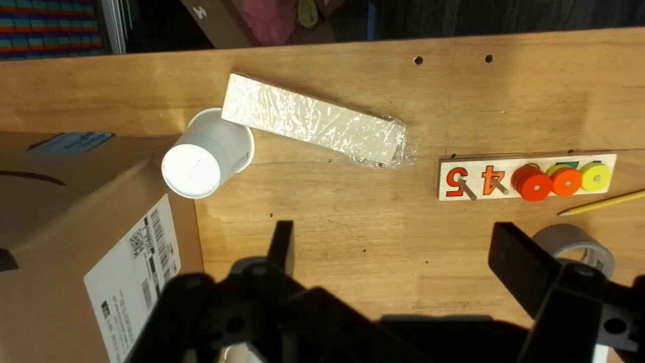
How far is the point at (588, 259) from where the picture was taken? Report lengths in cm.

Looks like 51 cm.

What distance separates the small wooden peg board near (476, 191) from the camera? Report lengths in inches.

Looks like 19 in.

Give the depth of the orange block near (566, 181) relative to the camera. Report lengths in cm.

The camera is 46 cm from the orange block near (566, 181).

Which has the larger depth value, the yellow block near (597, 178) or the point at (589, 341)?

The yellow block near (597, 178), by depth.

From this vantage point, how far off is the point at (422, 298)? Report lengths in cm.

That's 56 cm.

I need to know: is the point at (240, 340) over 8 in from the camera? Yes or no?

No

